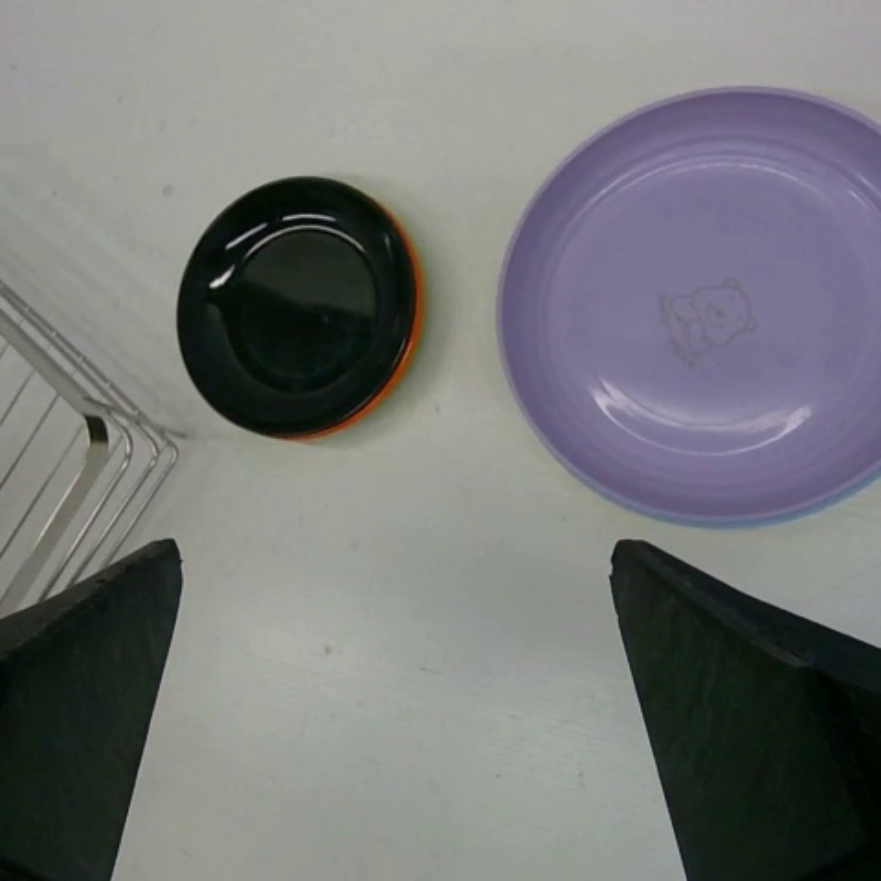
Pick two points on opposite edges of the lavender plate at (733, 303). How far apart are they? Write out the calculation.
True size ≈ 19.8 cm
Edges: (735, 90), (735, 524)
Size in pixels = 524 - 90 = 434 px
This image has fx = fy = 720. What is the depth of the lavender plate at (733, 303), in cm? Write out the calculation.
Depth = focal length · true size / size in pixels = 720 · 19.8 / 434 = 32.8 cm
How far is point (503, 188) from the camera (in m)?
0.403
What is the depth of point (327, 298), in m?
0.418
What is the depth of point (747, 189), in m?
0.345
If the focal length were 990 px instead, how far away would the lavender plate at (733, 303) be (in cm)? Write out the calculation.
Depth = focal length · true size / size in pixels = 990 · 19.8 / 434 = 45.2 cm
